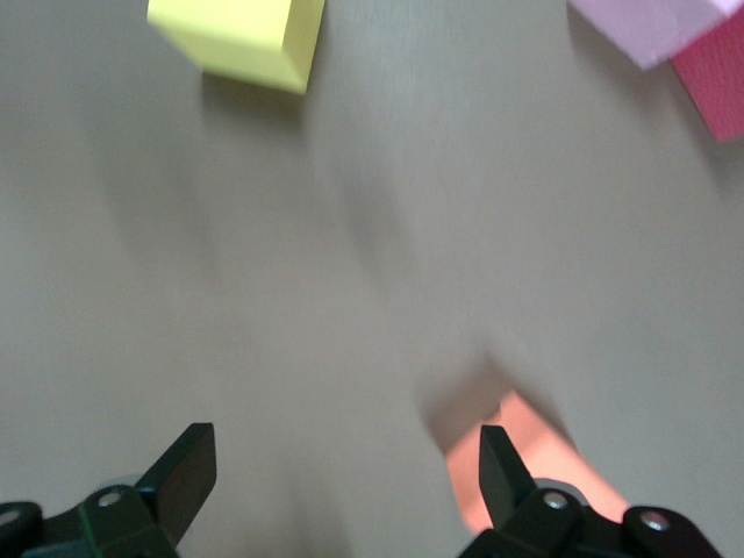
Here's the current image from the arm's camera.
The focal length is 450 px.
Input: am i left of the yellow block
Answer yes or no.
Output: no
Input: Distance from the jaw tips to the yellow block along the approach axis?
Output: 4.9 centimetres
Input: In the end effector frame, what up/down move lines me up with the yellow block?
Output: 16.6 centimetres up
